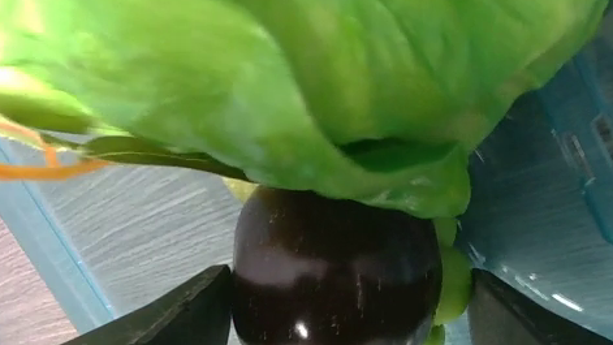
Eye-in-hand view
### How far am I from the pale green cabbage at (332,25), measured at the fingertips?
97 mm.

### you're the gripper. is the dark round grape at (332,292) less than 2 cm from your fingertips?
No.

